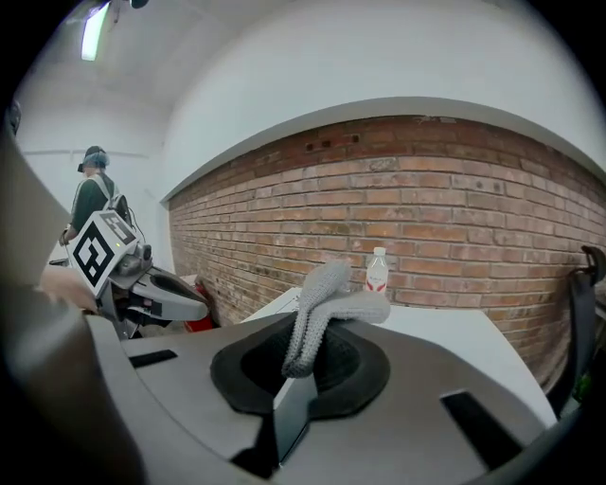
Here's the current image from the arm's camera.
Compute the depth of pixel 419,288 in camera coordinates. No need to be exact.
41cm
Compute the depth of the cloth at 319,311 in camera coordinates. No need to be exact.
8cm
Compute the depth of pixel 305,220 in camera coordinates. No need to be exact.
60cm
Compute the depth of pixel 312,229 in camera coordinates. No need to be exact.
59cm
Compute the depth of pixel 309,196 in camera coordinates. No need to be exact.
58cm
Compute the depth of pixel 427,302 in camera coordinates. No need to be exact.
40cm
